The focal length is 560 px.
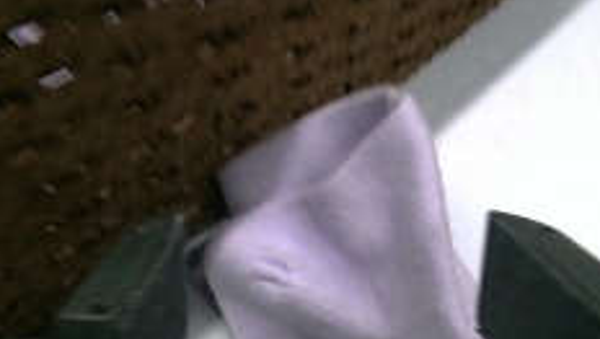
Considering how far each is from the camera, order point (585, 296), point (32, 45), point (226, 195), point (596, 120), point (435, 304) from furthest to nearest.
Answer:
point (596, 120), point (226, 195), point (435, 304), point (32, 45), point (585, 296)

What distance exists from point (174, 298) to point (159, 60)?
0.056 m

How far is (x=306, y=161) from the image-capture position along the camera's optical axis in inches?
6.56

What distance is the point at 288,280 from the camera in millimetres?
150

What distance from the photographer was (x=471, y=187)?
0.192 m

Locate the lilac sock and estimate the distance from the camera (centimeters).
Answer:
[360,301], 15.2 centimeters

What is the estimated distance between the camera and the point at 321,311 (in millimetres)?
147

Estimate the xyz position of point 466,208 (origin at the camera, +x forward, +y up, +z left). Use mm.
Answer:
(187, -13, -55)

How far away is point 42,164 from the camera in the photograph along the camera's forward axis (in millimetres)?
113

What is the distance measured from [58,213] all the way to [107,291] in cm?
5.7

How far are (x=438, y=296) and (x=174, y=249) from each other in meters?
0.081

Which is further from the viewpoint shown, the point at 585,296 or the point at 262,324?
the point at 262,324

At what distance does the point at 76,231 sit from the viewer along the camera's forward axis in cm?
13.0

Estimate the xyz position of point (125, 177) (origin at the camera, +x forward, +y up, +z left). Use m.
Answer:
(0.133, -0.002, 0.042)

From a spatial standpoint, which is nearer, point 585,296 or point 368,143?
point 585,296

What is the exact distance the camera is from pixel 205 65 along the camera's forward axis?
134 mm

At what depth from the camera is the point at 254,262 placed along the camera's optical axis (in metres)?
0.151

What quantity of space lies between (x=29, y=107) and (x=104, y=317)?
0.176 feet
